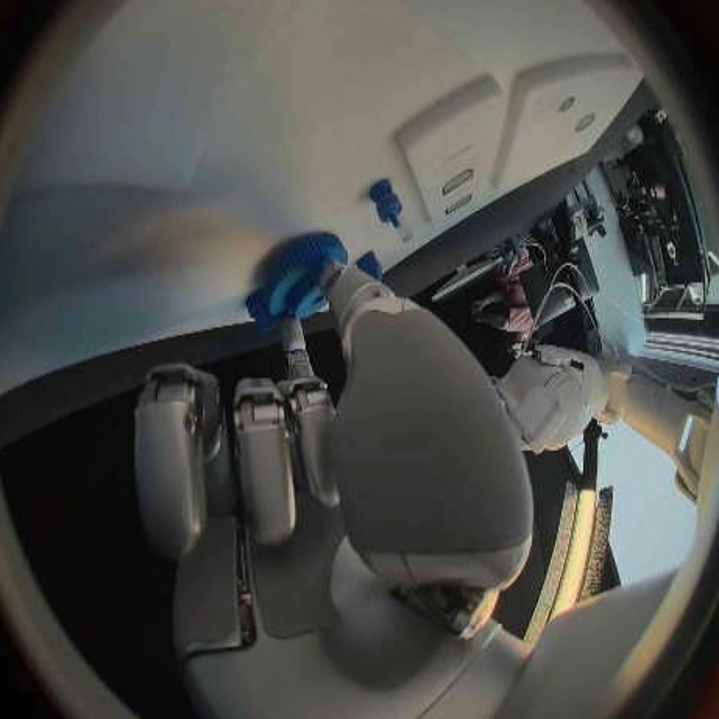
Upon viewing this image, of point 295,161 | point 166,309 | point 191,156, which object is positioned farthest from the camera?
point 166,309

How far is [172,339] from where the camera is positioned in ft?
0.393

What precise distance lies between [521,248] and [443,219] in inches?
47.38

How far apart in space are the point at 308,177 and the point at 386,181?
1.85 inches

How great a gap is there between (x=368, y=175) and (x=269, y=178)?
0.167ft

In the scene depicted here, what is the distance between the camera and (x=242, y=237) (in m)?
0.086

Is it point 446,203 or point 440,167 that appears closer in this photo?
point 440,167

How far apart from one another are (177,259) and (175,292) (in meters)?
0.024

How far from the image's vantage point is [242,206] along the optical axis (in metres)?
0.070

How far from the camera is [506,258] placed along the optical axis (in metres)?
1.060

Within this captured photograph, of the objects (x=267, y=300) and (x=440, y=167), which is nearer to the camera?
(x=440, y=167)

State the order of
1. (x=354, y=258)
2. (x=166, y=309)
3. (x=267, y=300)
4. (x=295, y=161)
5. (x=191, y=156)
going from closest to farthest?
1. (x=191, y=156)
2. (x=295, y=161)
3. (x=166, y=309)
4. (x=267, y=300)
5. (x=354, y=258)

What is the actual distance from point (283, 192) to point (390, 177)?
59 millimetres

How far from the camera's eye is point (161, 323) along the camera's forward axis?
0.096 meters

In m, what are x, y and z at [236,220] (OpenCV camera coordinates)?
(-0.053, -0.048, 0.074)

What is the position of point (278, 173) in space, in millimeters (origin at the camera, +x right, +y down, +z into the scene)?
(-31, -57, 66)

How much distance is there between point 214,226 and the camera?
0.069 meters

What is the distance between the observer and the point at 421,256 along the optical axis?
0.278 m

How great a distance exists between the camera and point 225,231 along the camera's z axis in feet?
0.248

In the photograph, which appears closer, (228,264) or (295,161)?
(295,161)

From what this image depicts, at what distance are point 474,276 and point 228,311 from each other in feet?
4.906

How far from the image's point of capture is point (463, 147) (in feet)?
0.270

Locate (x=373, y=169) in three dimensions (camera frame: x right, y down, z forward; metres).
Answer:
(0.008, -0.075, 0.088)
